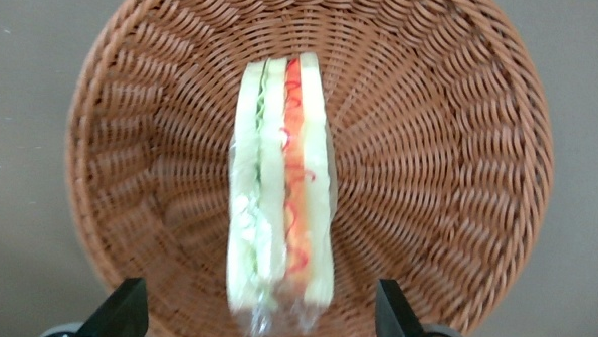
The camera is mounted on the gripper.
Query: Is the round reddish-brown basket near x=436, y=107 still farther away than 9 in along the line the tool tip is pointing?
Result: No.
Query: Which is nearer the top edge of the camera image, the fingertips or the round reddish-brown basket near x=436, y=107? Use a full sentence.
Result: The round reddish-brown basket near x=436, y=107 is nearer the top of the camera image than the fingertips.
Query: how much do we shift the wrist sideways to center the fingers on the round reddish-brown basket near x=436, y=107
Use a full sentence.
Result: Lining my fingers up with the round reddish-brown basket near x=436, y=107 takes a sideways move of 4.4 in to the right.
